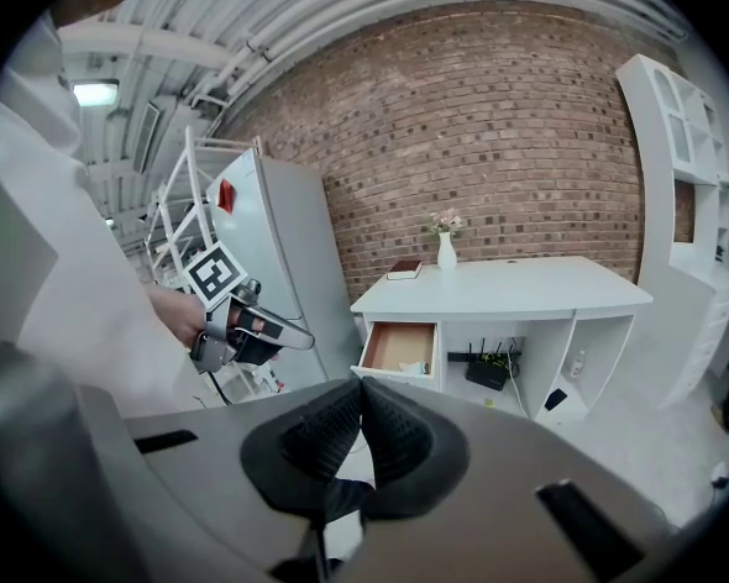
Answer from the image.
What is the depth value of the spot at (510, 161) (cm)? approximately 79.7 centimetres
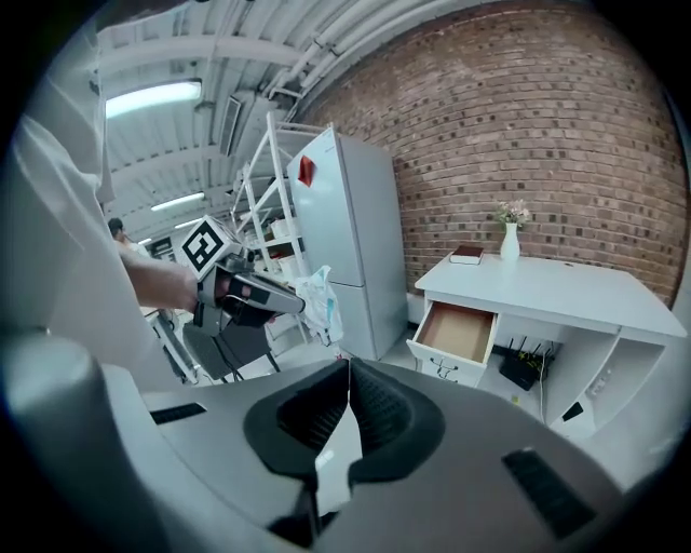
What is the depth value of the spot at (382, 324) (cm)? approximately 120.6 centimetres
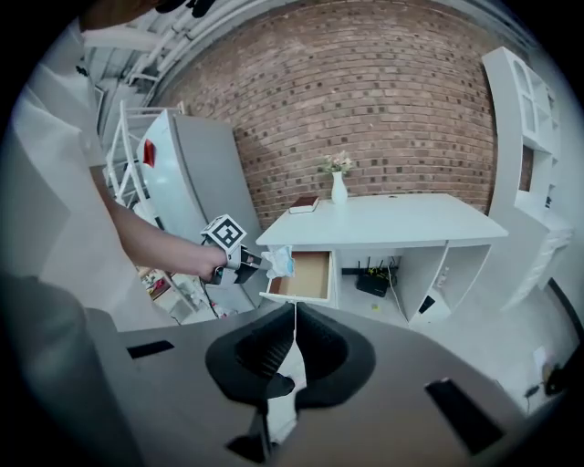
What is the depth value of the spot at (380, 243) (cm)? approximately 48.7 centimetres
